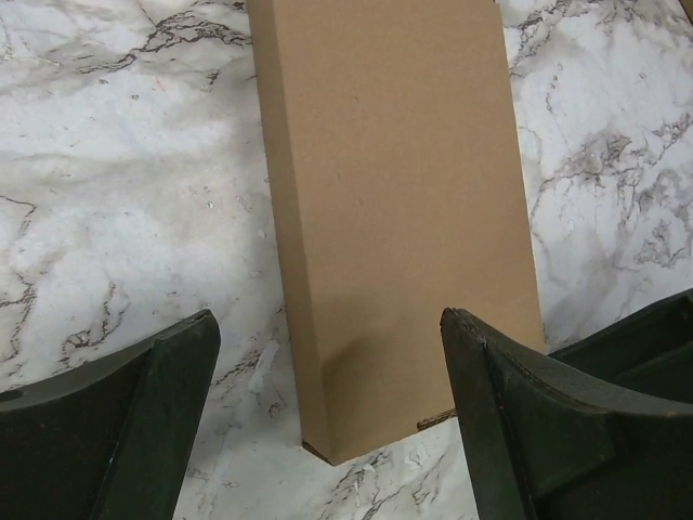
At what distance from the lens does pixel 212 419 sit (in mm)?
166

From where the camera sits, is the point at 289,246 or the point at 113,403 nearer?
the point at 113,403

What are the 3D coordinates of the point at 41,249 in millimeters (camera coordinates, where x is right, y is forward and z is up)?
(-104, 141, 5)

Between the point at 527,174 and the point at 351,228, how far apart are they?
0.165 m

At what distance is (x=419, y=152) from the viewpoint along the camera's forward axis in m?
0.185

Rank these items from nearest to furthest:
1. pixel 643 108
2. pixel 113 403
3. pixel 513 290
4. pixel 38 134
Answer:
pixel 113 403 < pixel 38 134 < pixel 513 290 < pixel 643 108

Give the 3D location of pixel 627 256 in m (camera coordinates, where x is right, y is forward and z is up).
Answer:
(0.220, 0.334, 0.008)

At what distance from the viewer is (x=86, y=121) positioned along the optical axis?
0.150 meters

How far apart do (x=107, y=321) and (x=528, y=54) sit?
0.295 m

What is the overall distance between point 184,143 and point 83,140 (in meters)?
0.034

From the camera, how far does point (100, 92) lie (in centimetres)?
15.3

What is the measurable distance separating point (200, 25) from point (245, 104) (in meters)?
0.035

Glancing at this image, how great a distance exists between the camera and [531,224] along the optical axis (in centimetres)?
27.4

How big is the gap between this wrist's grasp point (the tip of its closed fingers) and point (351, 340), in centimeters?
1.9

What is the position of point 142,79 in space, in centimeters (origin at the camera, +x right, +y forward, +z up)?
(-7.9, 16.0, 7.1)

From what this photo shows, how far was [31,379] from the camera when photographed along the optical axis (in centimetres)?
13.8

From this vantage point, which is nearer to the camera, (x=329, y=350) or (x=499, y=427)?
(x=499, y=427)

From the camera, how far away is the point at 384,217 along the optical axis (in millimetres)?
174

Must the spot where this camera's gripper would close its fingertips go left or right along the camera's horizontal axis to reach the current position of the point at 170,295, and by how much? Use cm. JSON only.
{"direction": "left", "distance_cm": 6.1}

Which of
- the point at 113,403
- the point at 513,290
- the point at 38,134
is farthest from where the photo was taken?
the point at 513,290

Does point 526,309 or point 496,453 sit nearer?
point 496,453

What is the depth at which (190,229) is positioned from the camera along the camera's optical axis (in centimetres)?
16.6

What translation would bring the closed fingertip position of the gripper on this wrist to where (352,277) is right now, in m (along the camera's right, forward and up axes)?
(0.008, 0.016, 0.014)

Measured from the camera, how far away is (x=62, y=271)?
0.471 feet

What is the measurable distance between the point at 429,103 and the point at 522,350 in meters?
0.128

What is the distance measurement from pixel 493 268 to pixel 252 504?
14.9cm

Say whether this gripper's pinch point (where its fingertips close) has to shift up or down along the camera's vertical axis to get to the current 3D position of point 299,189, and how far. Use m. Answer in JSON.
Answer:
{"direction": "up", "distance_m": 0.047}
